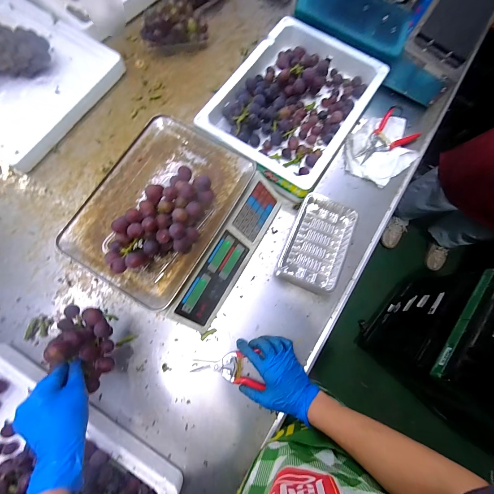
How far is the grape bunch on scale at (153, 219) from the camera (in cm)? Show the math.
Endpoints: (208, 177), (115, 273)
Actual span ≈ 22.2 cm
Span in the image = sqrt((208 - 115)^2 + (273 - 177)^2) = 134 px
Focal length ≈ 250 px
Distance from the camera = focal length * actual span / span in the image = 250 * 22.2 / 134 = 41.4 cm
